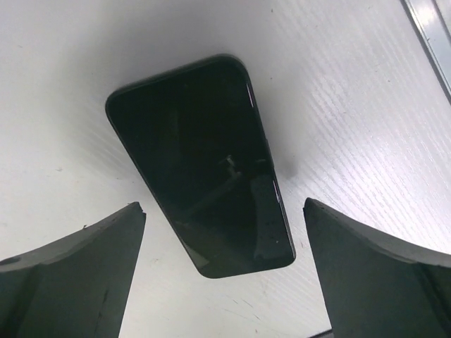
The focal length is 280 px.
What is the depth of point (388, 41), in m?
0.12
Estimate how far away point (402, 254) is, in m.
0.07
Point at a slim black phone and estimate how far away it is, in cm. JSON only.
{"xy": [187, 123], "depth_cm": 13.4}
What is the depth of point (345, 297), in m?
0.10
